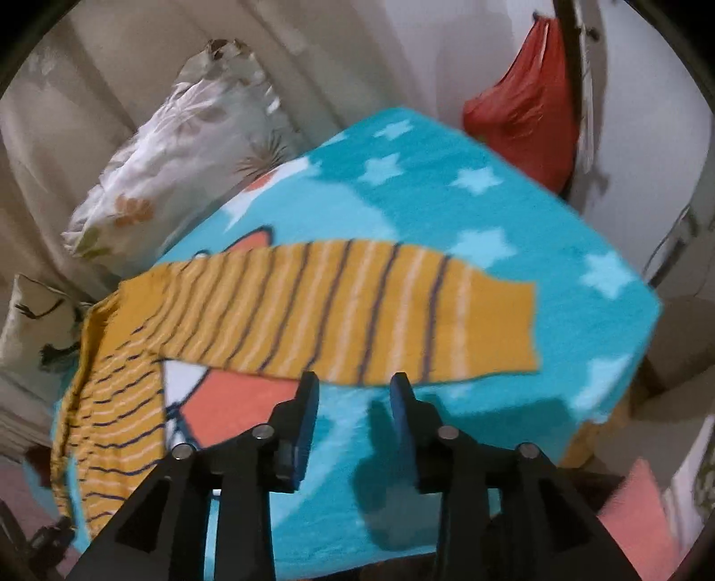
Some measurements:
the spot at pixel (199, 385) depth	26.0 cm
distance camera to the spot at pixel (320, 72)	34.0 cm
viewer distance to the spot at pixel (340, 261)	25.8 cm
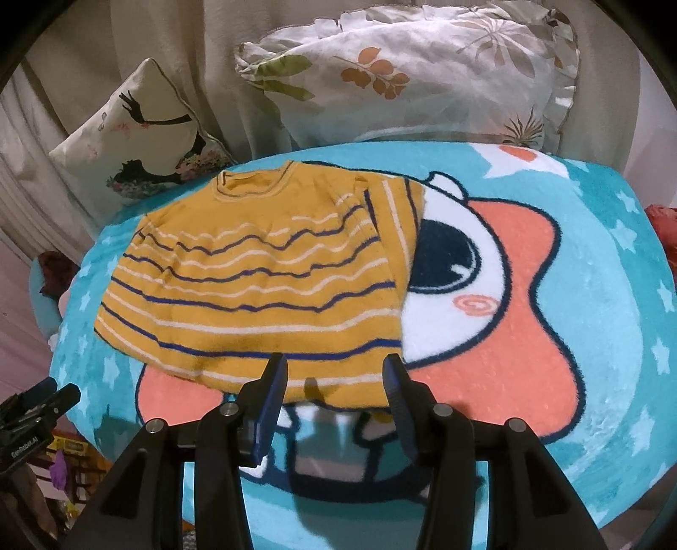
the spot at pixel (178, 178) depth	39.8 cm
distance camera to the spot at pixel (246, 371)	18.3 cm
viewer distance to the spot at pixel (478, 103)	23.5 cm
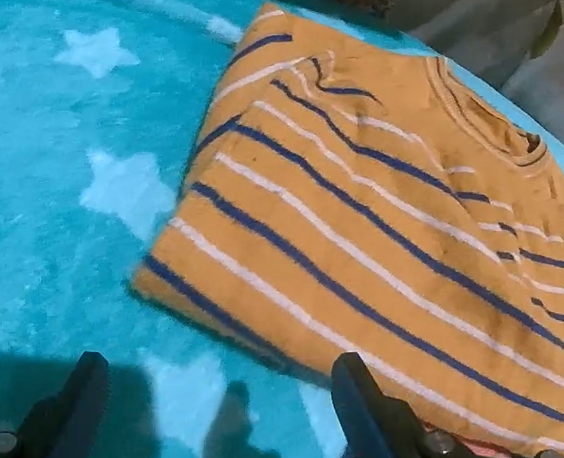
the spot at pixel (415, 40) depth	38.3 cm
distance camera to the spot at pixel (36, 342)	16.4 cm
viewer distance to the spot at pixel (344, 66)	27.6 cm
